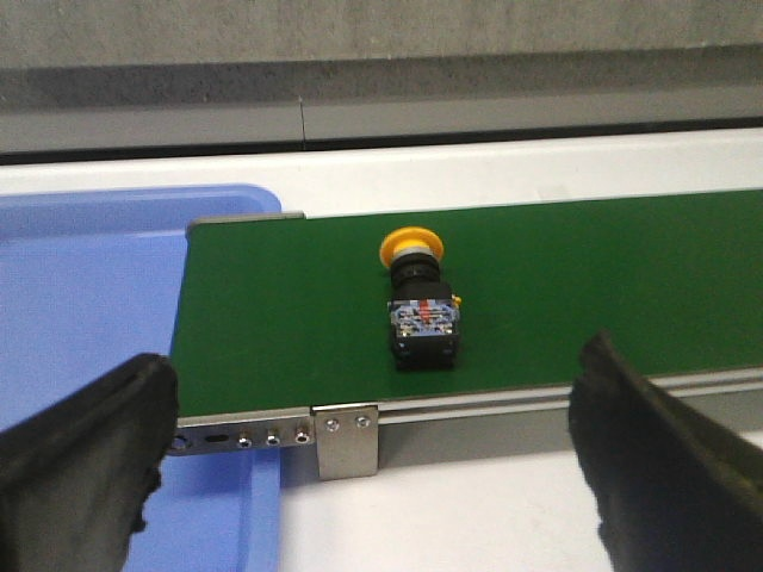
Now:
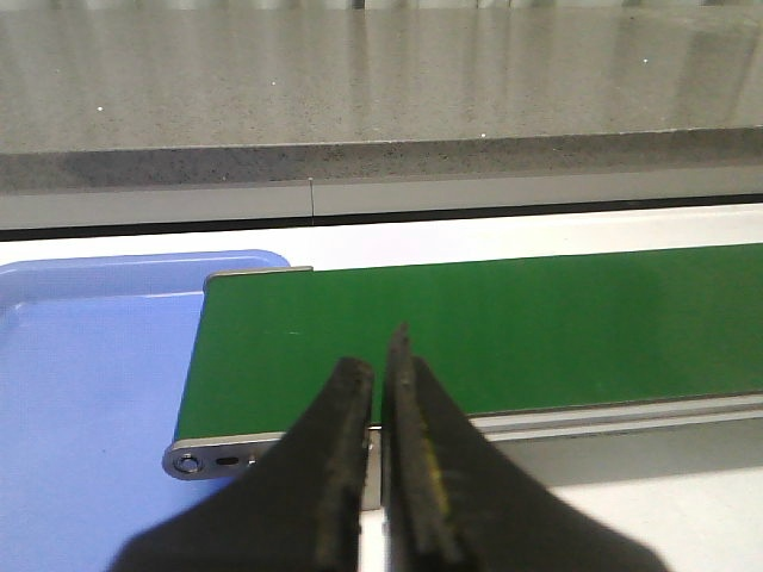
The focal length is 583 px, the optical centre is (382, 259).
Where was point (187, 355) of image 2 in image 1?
[173, 303]
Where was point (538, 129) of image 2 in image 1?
[555, 42]
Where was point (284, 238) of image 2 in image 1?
[273, 167]
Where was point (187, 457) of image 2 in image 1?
[175, 435]
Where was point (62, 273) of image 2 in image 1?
[33, 209]
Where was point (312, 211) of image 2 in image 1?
[303, 135]
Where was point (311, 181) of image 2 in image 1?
[301, 102]
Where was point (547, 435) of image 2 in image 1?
[552, 408]
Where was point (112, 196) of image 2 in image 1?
[82, 116]
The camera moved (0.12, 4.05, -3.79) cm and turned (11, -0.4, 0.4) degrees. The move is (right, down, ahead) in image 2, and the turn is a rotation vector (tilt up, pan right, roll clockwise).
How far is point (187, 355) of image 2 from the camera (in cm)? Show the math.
Match in image 1: (173, 303)
Lens distortion: small
Corrected for the turn = (173, 303) rotated by (-11, 0.4, -0.4) degrees = (171, 420)
Parallax in y = 420 - 355 = 65 px
Pixels from centre = 420 - 259 = 161 px
Depth = (focal length × move down - pixels from centre × move ahead) / parallax = (583 × 4.05 - 161 × (-3.79)) / 65 = (2361.15 - (-610.19)) / 65 = 2971.34 / 65 = 45.7 cm
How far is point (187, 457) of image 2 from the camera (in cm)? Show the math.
Match in image 1: (175, 435)
Lens distortion: small
Corrected for the turn = (175, 435) rotated by (-11, 0.4, -0.4) degrees = (165, 567)
Parallax in y = 567 - 457 = 110 px
Pixels from centre = 567 - 259 = 308 px
Depth = (focal length × move down - pixels from centre × move ahead) / parallax = (583 × 4.05 - 308 × (-3.79)) / 110 = (2361.15 - (-1167.32)) / 110 = 3528.47 / 110 = 32.1 cm
